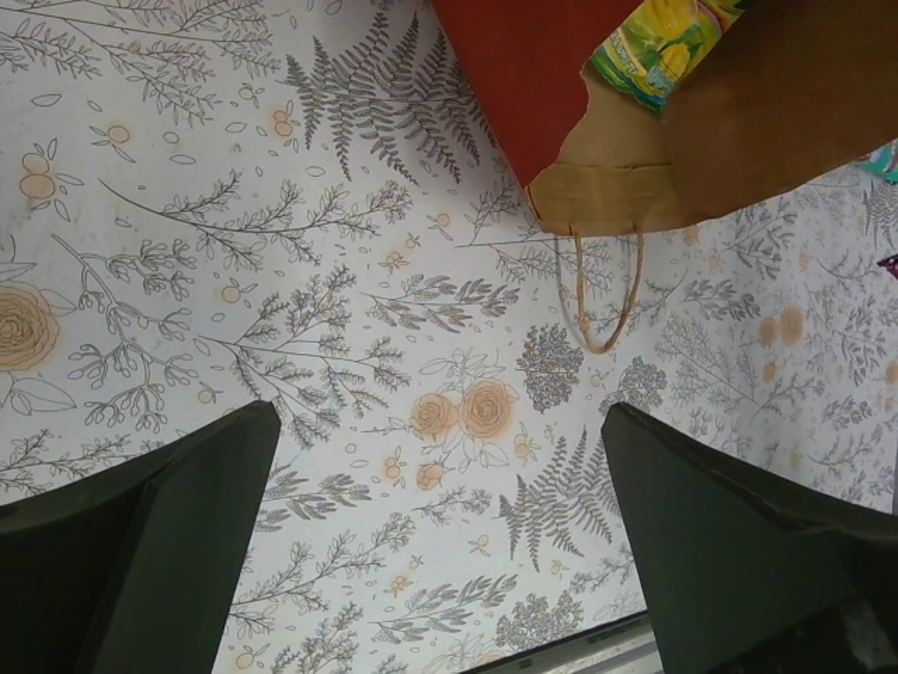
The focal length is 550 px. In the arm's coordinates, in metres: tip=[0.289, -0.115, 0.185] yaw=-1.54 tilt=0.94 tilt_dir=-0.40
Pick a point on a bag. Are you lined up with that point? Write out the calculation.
Bag: pixel (793, 94)
Where the gripper would land if lowered straight down: (287, 365)
Error right in the picture ≈ 0.324 m
Error up in the picture ≈ 0.180 m
Picture right, in the arm's axes = (cos(yaw), sin(yaw)) = (cos(-1.54), sin(-1.54)) = (0.031, -1.000)
Picture up, in the arm's axes = (-sin(yaw), cos(yaw)) = (1.000, 0.031)
Move = error right × picture right + error up × picture up = 0.324 × (0.031, -1.000) + 0.180 × (1.000, 0.031) = (0.190, -0.318) m
New position = tip + move = (0.289, -0.115) + (0.190, -0.318) = (0.479, -0.433) m
Distance to move = √(0.190² + (-0.318)²) = 0.370 m
Lined up (within 0.02 m)? 0.370 ≥ 0.02, so no
